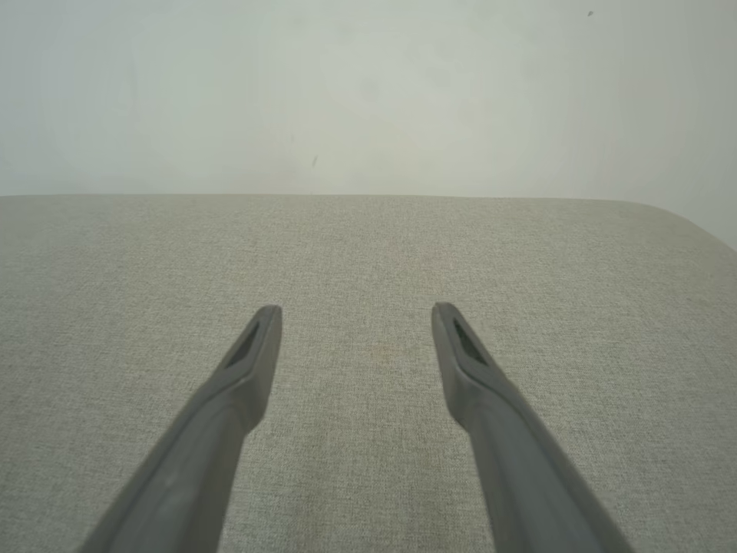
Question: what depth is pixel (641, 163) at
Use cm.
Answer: The depth is 59.2 cm.

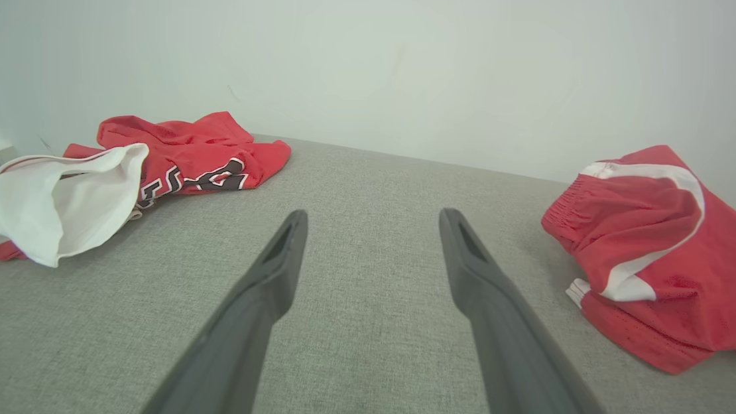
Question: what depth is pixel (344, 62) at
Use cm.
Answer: The depth is 60.7 cm.

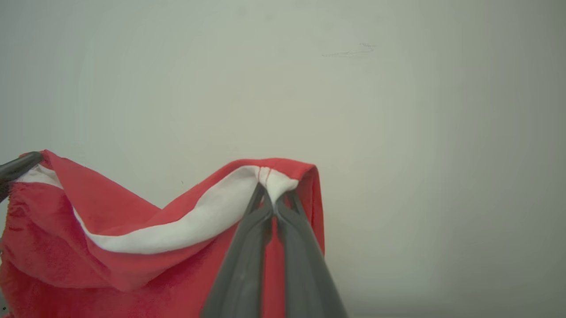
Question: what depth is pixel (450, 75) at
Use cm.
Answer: The depth is 37.9 cm.

